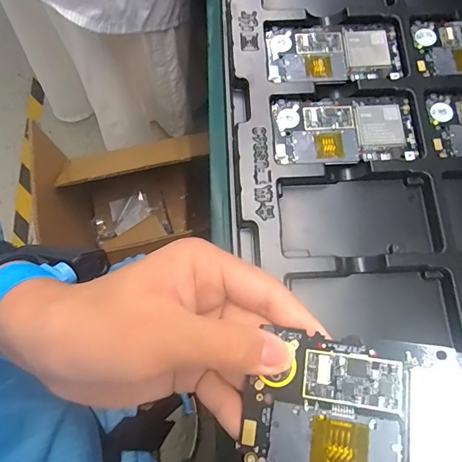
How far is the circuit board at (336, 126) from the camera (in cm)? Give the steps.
Edge pixels: (273, 133), (414, 129)
Physical size ~ 12.8 cm
Size in the image = sqrt((414 - 273)**2 + (133 - 129)**2) = 141 px
Focal length ~ 400 px
Distance = focal length * physical size / size in the image = 400 * 12.8 / 141 = 36.3 cm
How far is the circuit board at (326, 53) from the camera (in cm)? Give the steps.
Edge pixels: (267, 56), (399, 53)
Physical size ~ 12.8 cm
Size in the image = sqrt((399 - 267)**2 + (56 - 53)**2) = 132 px
Distance = focal length * physical size / size in the image = 400 * 12.8 / 132 = 38.8 cm
